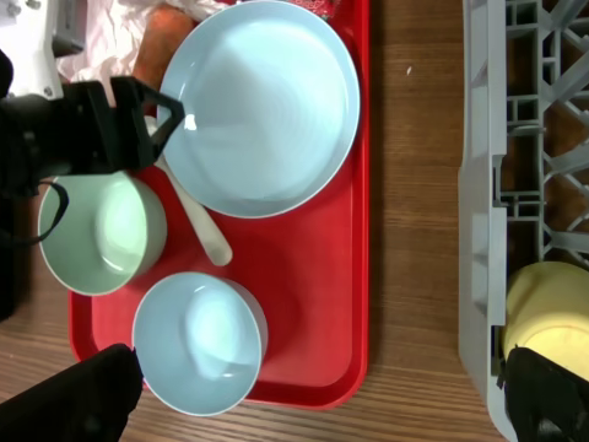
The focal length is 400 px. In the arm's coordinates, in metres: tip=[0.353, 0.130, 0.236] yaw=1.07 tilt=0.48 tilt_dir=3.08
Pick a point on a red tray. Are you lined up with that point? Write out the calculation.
Red tray: pixel (300, 264)
Where the gripper would land: (383, 263)
Offset right in the picture ≈ -0.072 m
Offset up in the picture ≈ -0.003 m
Picture right, in the arm's axes = (cos(yaw), sin(yaw)) = (cos(1.07), sin(1.07)) = (0.480, 0.877)
Picture up, in the arm's axes = (-sin(yaw), cos(yaw)) = (-0.877, 0.480)
Move = offset right * picture right + offset up * picture up = -0.072 * (0.480, 0.877) + (-0.003) * (-0.877, 0.480) = (-0.032, -0.065) m
Goal = tip + move = (0.353, 0.130) + (-0.032, -0.065) = (0.321, 0.065) m
Distance to move = sqrt((-0.032)^2 + (-0.065)^2) = 0.072 m
Lined up (within 0.02 m)? 0.072 >= 0.02, so no
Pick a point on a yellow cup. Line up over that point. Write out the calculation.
Yellow cup: pixel (563, 321)
Where the gripper would land: (383, 263)
Offset right in the picture ≈ 0.100 m
Offset up in the picture ≈ -0.016 m
Picture right, in the arm's axes = (cos(yaw), sin(yaw)) = (cos(1.07), sin(1.07)) = (0.480, 0.877)
Picture up, in the arm's axes = (-sin(yaw), cos(yaw)) = (-0.877, 0.480)
Move = offset right * picture right + offset up * picture up = 0.100 * (0.480, 0.877) + (-0.016) * (-0.877, 0.480) = (0.062, 0.080) m
Goal = tip + move = (0.353, 0.130) + (0.062, 0.080) = (0.415, 0.210) m
Distance to move = sqrt(0.062^2 + 0.080^2) = 0.101 m
Lined up to begin with (within 0.02 m)? 0.101 >= 0.02, so no
